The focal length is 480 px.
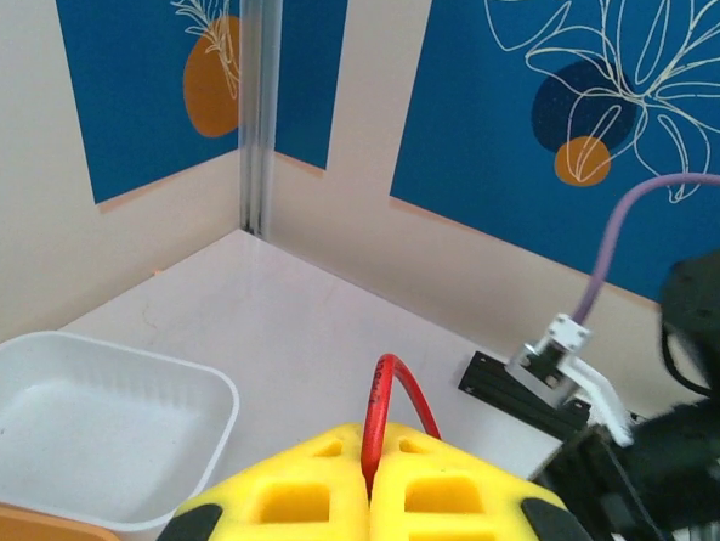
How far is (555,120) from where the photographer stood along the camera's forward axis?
1.810 ft

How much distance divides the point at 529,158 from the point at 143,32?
47.0cm

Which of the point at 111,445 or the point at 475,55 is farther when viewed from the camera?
the point at 475,55

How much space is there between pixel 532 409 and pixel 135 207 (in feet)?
1.817

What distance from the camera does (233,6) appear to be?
2.057 feet

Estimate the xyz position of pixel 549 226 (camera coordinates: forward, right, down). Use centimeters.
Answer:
(60.9, 24.3, -5.6)

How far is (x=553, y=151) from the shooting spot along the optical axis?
56.8 centimetres

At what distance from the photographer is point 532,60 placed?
53.5 cm

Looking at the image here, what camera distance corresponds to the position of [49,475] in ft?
1.392

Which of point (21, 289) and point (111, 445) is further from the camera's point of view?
point (21, 289)

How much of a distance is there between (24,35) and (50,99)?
5.9 centimetres

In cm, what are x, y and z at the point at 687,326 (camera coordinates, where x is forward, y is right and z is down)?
(20.8, 14.5, 2.5)

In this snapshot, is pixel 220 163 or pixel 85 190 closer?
pixel 85 190

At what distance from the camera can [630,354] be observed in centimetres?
63.0

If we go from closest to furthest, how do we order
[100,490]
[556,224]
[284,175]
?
[100,490] → [556,224] → [284,175]

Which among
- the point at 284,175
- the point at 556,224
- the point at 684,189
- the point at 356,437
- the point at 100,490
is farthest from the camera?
the point at 284,175

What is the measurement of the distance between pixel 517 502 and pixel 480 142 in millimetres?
590

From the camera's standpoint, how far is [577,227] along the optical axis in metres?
0.592

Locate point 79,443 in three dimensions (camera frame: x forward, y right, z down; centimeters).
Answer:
(45.4, -26.8, 16.5)

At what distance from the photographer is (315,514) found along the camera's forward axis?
7.1cm

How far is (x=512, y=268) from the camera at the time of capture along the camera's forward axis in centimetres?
65.8

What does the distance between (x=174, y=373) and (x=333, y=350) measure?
199 mm

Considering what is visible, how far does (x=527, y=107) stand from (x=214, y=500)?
23.03 inches
